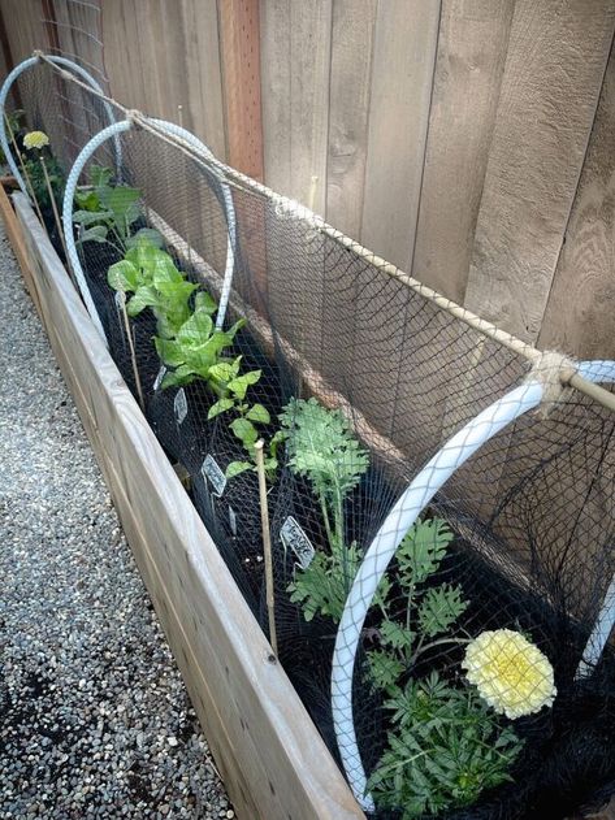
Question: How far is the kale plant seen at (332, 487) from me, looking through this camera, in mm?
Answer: Around 1243 millimetres.

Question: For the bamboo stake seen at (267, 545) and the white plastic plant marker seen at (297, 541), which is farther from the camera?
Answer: The white plastic plant marker.

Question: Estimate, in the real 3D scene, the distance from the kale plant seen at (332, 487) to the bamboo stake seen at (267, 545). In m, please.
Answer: Around 0.308 metres.

